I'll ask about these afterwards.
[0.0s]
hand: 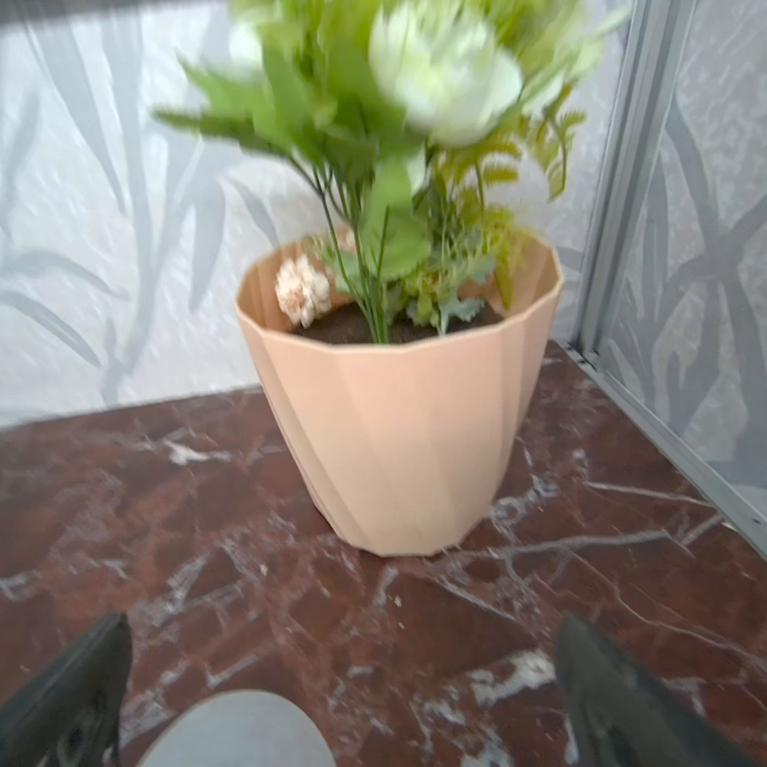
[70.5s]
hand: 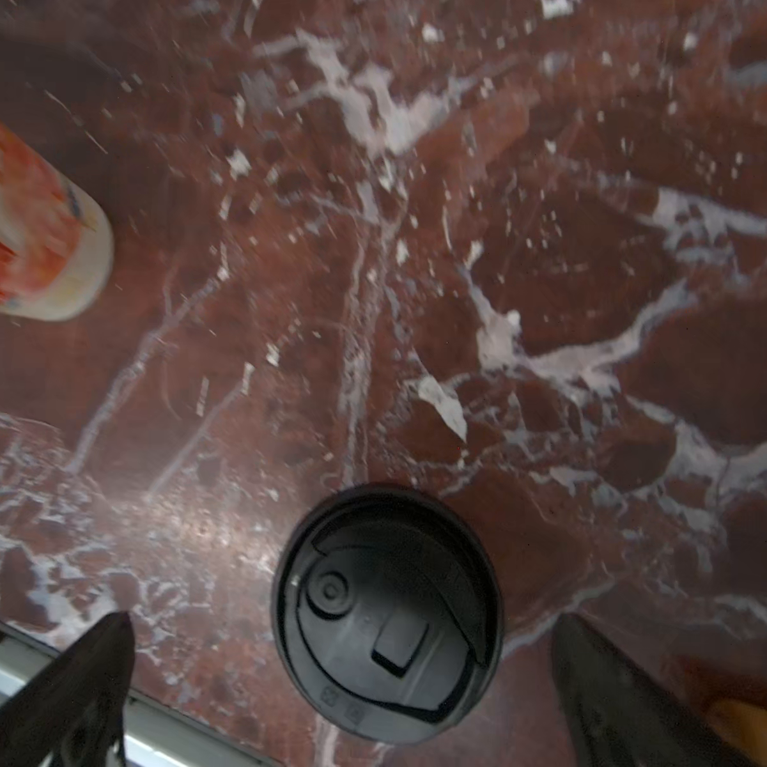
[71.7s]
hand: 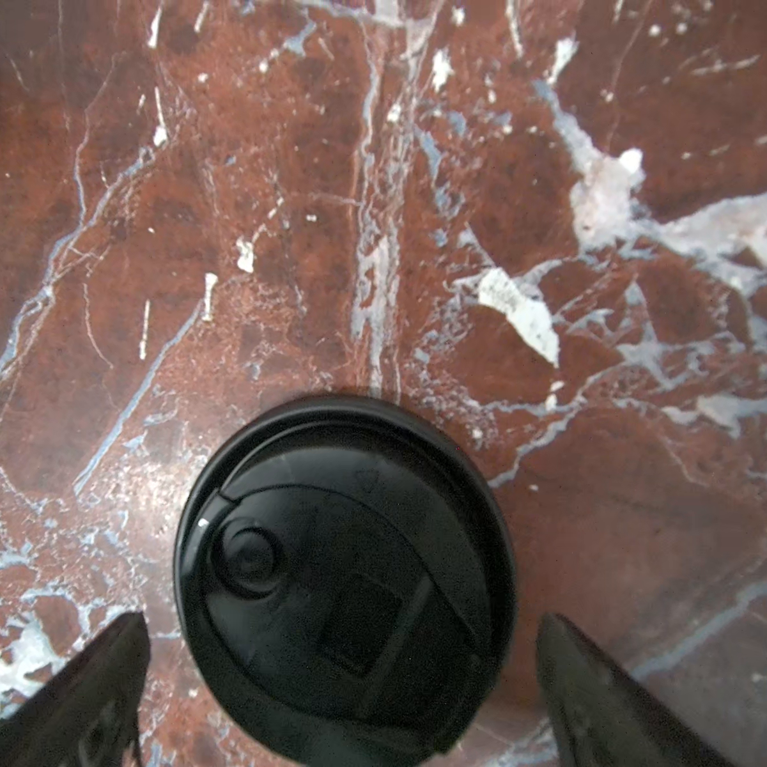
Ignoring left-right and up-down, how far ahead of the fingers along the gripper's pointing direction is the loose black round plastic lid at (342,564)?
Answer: 1.0 cm
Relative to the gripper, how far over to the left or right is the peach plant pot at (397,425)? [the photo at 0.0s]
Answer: 2.9 cm right
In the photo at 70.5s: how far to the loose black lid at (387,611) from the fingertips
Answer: 6.8 cm
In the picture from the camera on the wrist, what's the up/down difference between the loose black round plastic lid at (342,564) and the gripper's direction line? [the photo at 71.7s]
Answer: 0.8 cm up
